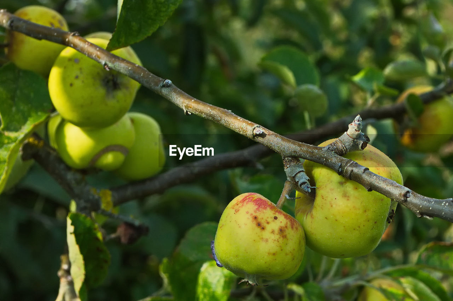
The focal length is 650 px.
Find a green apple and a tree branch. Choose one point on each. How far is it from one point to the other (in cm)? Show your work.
Green apple: pixel (346, 207), depth ≈ 41.1 cm
Tree branch: pixel (241, 123), depth ≈ 41.0 cm
Gap across the image ≈ 8.5 cm
Depth gap = 41.1 - 41.0 = 0.1 cm
Straight-line distance = √(gap across the image² + depth gap²) = √(8.5² + 0.1²) = 8.5 cm
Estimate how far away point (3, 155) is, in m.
0.534
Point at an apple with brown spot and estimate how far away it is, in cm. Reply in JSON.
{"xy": [258, 239], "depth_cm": 40.5}
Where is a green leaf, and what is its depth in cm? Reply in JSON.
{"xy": [86, 252], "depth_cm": 55.4}
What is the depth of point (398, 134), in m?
0.763
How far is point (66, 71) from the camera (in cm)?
51.9
